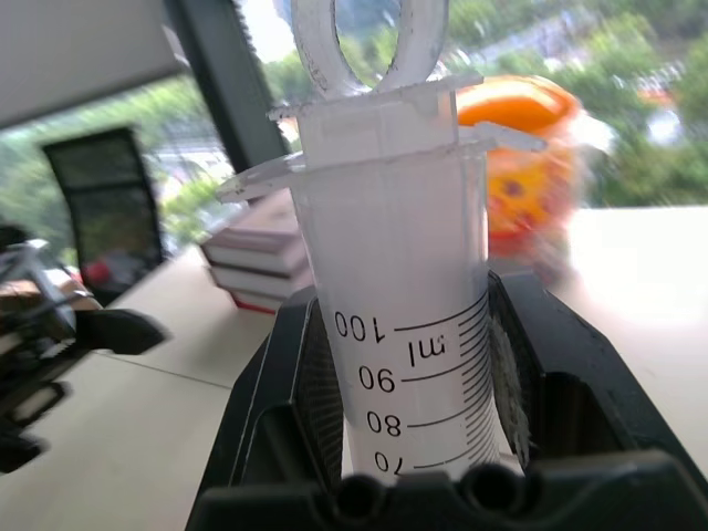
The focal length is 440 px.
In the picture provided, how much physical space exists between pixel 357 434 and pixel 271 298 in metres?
0.430

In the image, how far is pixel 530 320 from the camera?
2.68 inches

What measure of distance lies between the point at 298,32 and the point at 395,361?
57 millimetres

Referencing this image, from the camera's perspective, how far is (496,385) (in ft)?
0.282

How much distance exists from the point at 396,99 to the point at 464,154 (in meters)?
0.014

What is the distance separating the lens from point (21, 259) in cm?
22.6

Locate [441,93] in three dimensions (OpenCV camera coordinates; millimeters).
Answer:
(14, -26, 65)

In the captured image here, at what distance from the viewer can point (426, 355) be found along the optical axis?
0.076 metres

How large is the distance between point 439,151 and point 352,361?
0.130 ft

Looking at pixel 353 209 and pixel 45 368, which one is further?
pixel 45 368

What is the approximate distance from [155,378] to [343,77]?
48.4 cm

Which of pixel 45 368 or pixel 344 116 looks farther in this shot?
pixel 45 368

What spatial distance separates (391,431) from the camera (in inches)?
3.28

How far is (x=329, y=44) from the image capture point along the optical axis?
0.229 feet

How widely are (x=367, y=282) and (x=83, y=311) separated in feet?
0.718

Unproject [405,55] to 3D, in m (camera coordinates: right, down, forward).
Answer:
(0.009, -0.033, 0.069)

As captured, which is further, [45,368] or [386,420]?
[45,368]

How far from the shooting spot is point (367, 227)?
70 millimetres

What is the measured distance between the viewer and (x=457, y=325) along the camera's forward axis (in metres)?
0.076

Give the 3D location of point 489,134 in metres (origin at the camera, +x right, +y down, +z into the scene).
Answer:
(0.024, -0.022, 0.073)

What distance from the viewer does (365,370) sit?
0.261ft
